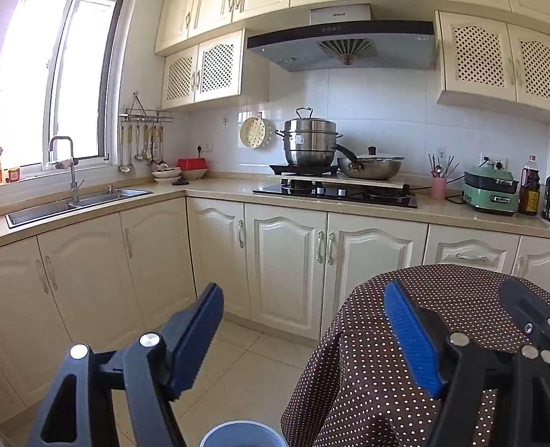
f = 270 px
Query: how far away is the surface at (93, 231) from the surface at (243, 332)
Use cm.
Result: 97cm
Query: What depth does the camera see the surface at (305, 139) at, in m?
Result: 1.27m
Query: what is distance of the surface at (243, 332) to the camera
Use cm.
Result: 145cm
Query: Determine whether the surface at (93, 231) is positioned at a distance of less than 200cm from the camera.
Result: yes
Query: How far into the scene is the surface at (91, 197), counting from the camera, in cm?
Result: 126cm
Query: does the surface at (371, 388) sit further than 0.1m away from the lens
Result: yes
